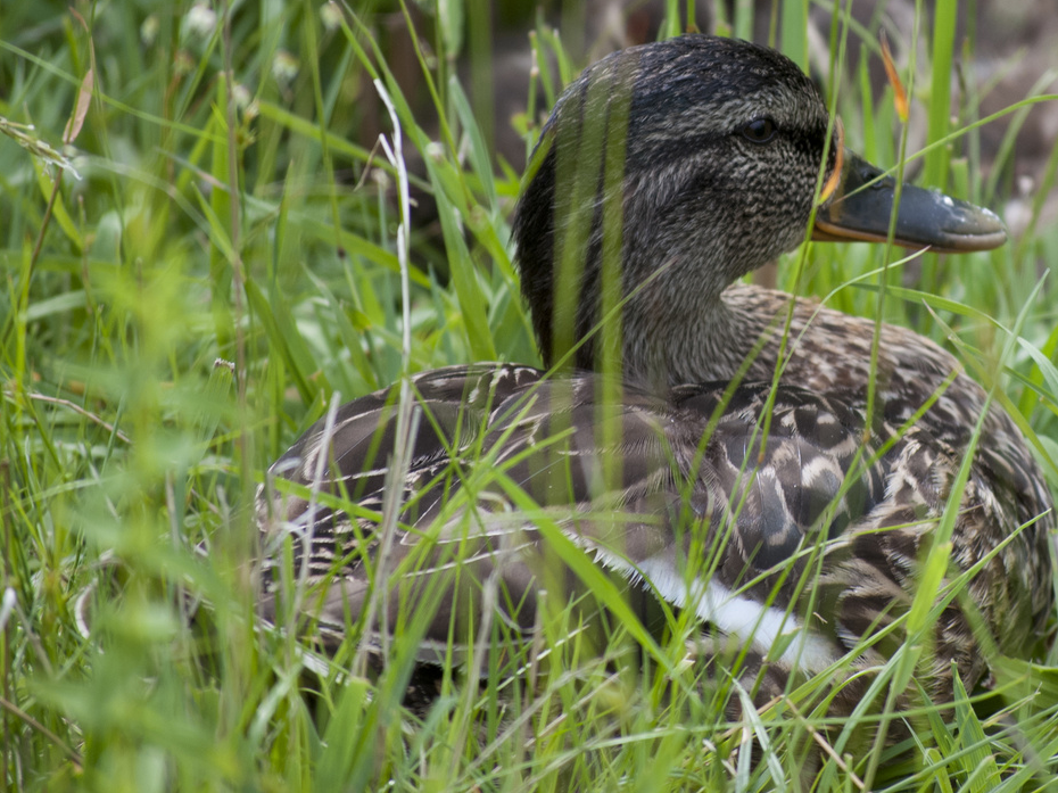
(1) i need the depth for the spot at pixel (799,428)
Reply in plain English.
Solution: The z-distance from the camera to the spot at pixel (799,428) is 67.6 cm.
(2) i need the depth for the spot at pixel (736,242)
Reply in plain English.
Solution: The z-distance from the camera to the spot at pixel (736,242) is 72.5 cm.
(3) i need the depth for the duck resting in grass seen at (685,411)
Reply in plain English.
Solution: The z-distance from the camera to the duck resting in grass seen at (685,411) is 68.2 cm.
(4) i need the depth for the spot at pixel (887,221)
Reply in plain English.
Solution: The z-distance from the camera to the spot at pixel (887,221) is 73.0 cm.
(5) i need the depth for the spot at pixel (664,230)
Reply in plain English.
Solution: The z-distance from the camera to the spot at pixel (664,230) is 71.0 cm.
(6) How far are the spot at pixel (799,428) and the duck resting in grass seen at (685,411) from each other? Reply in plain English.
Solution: Going straight from the spot at pixel (799,428) to the duck resting in grass seen at (685,411) covers 3.3 cm.
